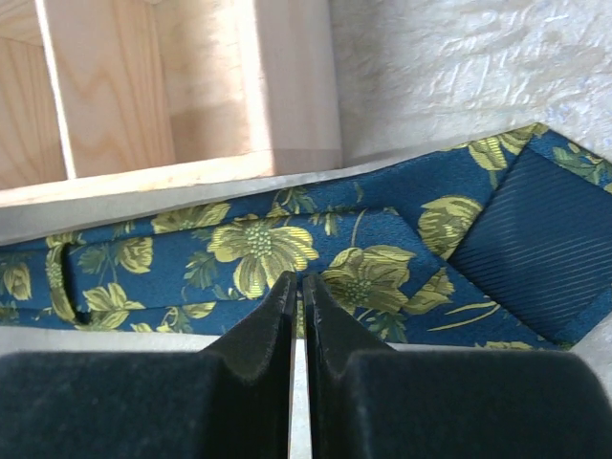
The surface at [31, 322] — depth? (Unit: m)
0.248 meters
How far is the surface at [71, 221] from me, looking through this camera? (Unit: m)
0.228 meters
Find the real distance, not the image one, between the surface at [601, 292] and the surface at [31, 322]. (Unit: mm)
287 millimeters
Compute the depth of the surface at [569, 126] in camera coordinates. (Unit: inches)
4.9 inches
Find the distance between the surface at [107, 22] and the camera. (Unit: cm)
15.6 centimeters
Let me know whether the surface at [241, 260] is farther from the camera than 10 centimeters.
yes
